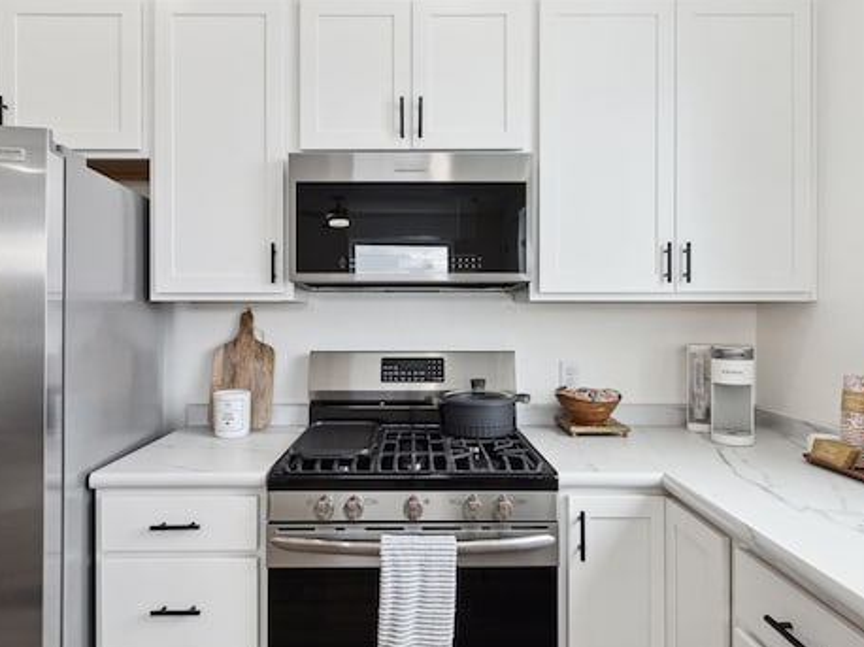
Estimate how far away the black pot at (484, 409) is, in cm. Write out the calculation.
Endpoints: (438, 401), (528, 401)
Actual span ≈ 30.8 cm
Span in pixels = 528 - 438 = 90 px
Focal length ≈ 560 px
Depth = focal length × actual span / span in pixels = 560 × 30.8 / 90 = 191.6 cm
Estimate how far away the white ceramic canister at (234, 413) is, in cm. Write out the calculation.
Endpoints: (231, 388), (231, 438)
Actual span ≈ 17.5 cm
Span in pixels = 438 - 388 = 50 px
Depth = focal length × actual span / span in pixels = 560 × 17.5 / 50 = 196.0 cm
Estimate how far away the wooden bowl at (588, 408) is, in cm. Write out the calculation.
Endpoints: (555, 395), (621, 398)
Actual span ≈ 23.8 cm
Span in pixels = √((621 - 555)² + (398 - 395)²) = 66 px
Depth = focal length × actual span / span in pixels = 560 × 23.8 / 66 = 201.9 cm
